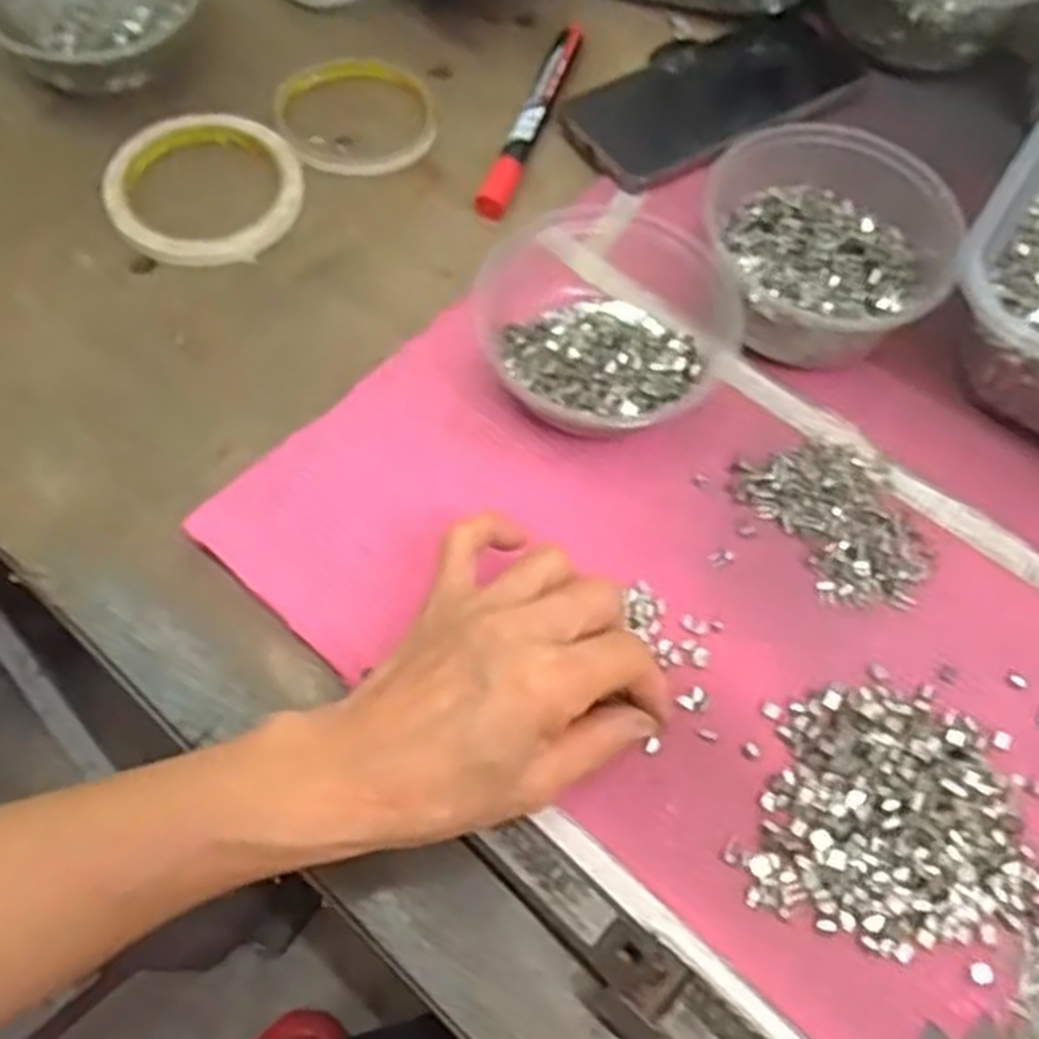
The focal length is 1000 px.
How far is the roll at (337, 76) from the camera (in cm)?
54.8
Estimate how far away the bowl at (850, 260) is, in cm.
46.7
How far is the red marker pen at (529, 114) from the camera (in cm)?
55.0
